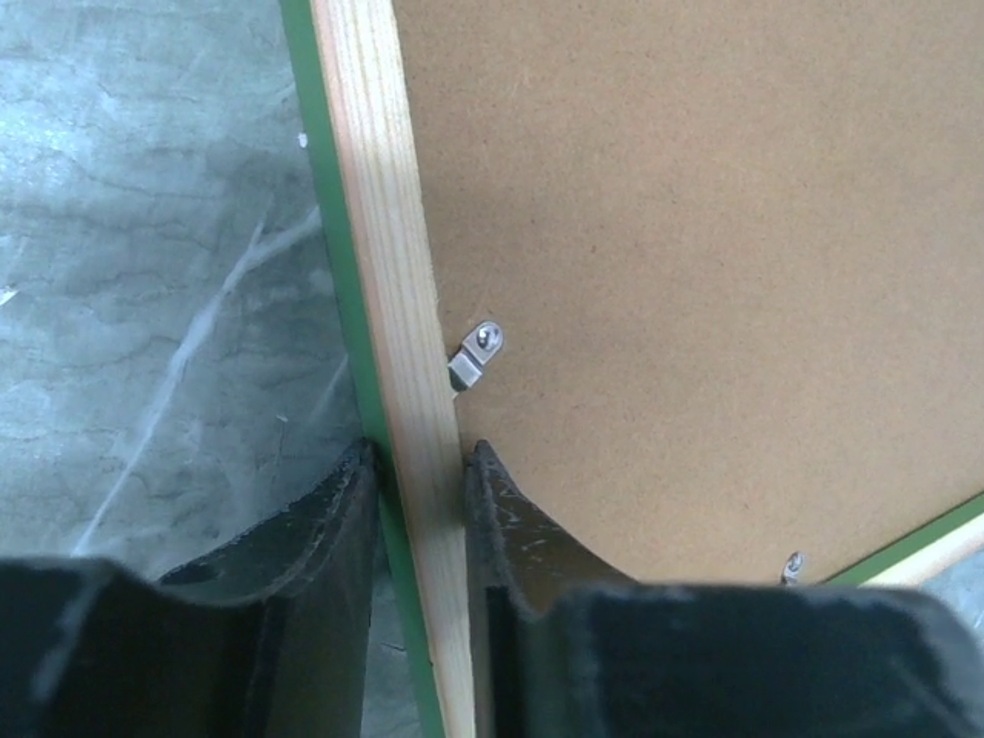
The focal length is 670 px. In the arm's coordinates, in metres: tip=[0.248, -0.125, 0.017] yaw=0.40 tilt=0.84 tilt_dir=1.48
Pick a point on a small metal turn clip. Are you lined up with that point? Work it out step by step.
Small metal turn clip: at (471, 354)
Where the gripper would land if lowered straight down: (424, 451)
Error right in the image ≈ 0.011 m
Error up in the image ≈ 0.021 m
Image right, in the arm's axes = (cos(yaw), sin(yaw)) = (cos(0.40), sin(0.40)) = (0.921, 0.389)
Image up, in the arm's axes = (-sin(yaw), cos(yaw)) = (-0.389, 0.921)
Move = error right × image right + error up × image up = 0.011 × (0.921, 0.389) + 0.021 × (-0.389, 0.921) = (0.002, 0.024) m
Target = tip + move = (0.248, -0.125) + (0.002, 0.024) = (0.250, -0.101) m
Length of the move = √(0.002² + 0.024²) = 0.024 m
Lined up (within 0.02 m)? 0.024 ≥ 0.02, so no
